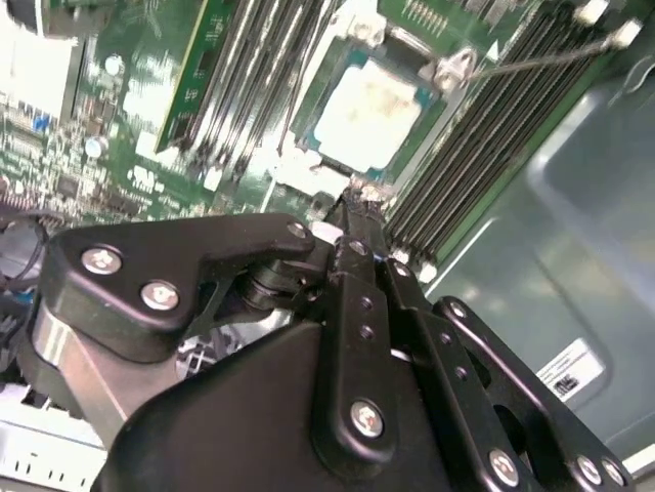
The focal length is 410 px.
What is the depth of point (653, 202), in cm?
15.2
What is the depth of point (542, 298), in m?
0.178
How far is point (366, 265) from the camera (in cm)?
11.9
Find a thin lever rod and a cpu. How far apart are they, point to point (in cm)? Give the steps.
Thin lever rod: at (538, 59), depth ~ 19.2 cm
Cpu: at (370, 103), depth ~ 19.8 cm
Difference across the image ~ 8.2 cm
Depth difference = 19.8 - 19.2 = 0.6 cm
Straight-line distance = sqrt(difference across the image**2 + depth difference**2) = sqrt(8.2**2 + 0.6**2) = 8.2 cm
